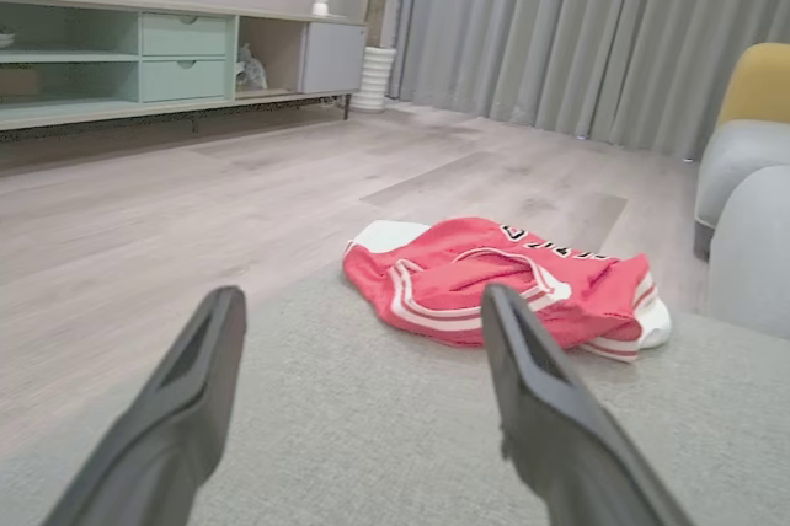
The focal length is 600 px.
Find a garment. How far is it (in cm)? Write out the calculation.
Pixel: (443, 268)
Edge pixels: (345, 269), (658, 299)
Size in the image = √((658 − 345)² + (299 − 269)²) = 314 px
Actual size ≈ 23.7 cm
Distance = focal length × actual size ÷ size in the image = 600 × 23.7 ÷ 314 = 45.3 cm
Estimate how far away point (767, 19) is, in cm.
306.8
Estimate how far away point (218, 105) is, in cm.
228.5
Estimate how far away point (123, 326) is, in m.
1.071
